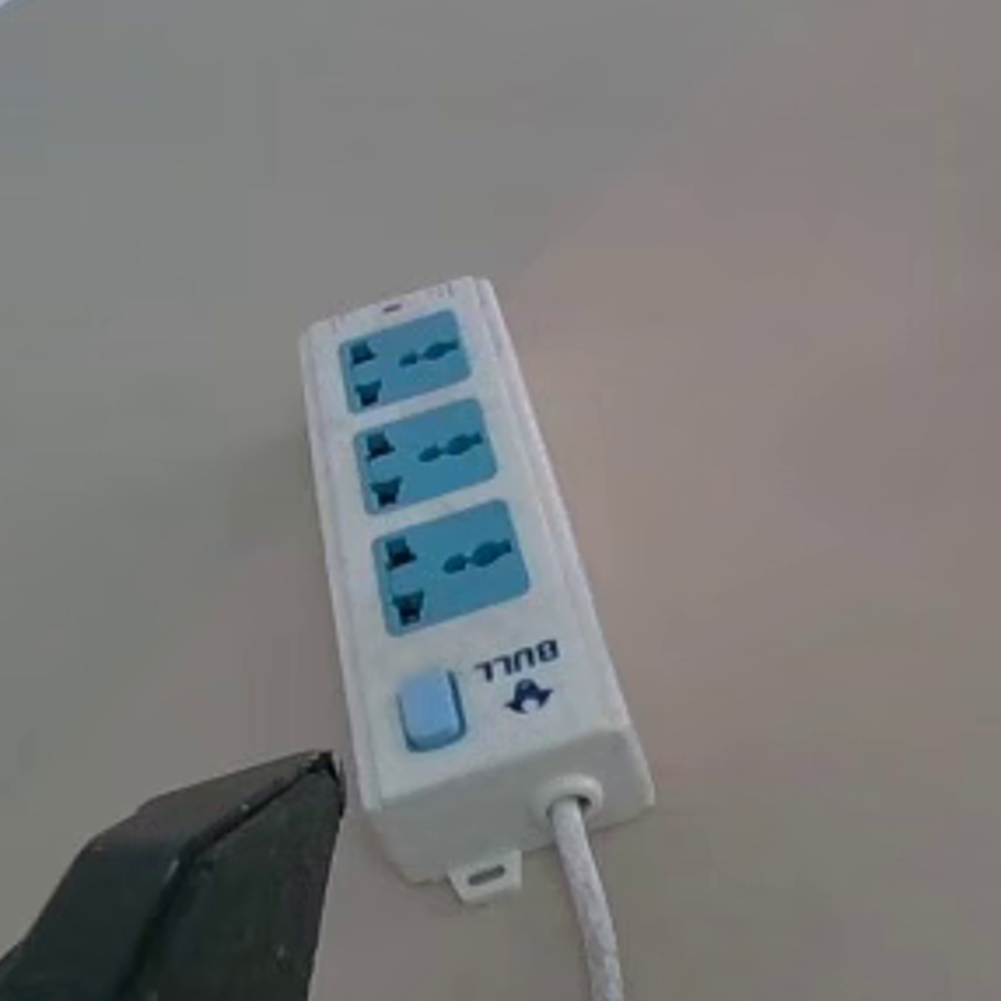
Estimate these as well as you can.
**Question:** I need the width of the strip at <456, 582>. Answer in mm. Answer in a sentence.
**Answer:** My estimate is 50 mm.

**Question:** Could you estimate how far the strip at <456, 582> is from the camera (mm)? Tell me briefly.
**Answer:** Roughly 279 mm from the viewpoint.

